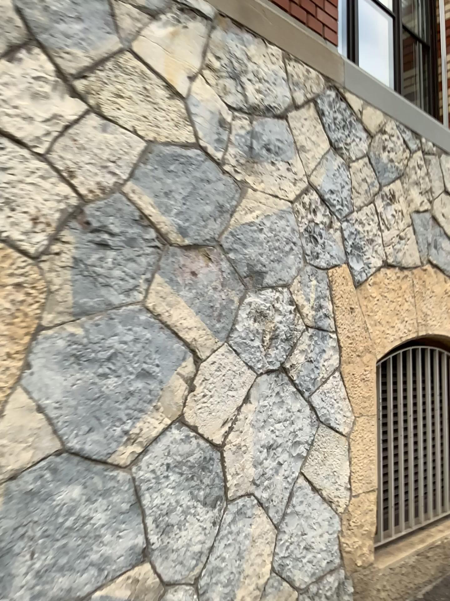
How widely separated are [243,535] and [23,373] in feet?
3.39

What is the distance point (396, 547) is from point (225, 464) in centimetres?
137

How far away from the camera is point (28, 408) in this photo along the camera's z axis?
4.38 ft

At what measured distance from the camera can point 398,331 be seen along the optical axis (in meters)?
2.69

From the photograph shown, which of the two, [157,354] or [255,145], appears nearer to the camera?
[157,354]

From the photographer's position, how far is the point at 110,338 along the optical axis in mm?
1521

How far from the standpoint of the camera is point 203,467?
1729 millimetres

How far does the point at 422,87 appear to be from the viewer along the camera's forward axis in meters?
4.04

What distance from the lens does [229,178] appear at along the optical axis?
1926 millimetres

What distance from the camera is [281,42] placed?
2.15m

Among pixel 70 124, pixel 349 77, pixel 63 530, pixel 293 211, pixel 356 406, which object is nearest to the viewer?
pixel 63 530

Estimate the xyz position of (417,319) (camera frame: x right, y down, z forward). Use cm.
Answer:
(107, 14, 279)

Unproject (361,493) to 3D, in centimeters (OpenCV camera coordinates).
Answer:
(65, 95, 240)

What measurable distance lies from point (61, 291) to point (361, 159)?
1764 mm

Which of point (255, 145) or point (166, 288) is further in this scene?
point (255, 145)

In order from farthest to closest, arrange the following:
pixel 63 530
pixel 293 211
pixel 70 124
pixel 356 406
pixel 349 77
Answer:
1. pixel 349 77
2. pixel 356 406
3. pixel 293 211
4. pixel 70 124
5. pixel 63 530

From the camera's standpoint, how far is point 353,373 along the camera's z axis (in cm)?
241

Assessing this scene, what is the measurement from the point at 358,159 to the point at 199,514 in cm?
183

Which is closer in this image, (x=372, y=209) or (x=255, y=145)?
(x=255, y=145)

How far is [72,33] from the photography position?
1491 millimetres

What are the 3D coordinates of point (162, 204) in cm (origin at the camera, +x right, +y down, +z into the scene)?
(-21, -30, 169)

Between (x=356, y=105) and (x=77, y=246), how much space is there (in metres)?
1.75

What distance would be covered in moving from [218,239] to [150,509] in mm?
946
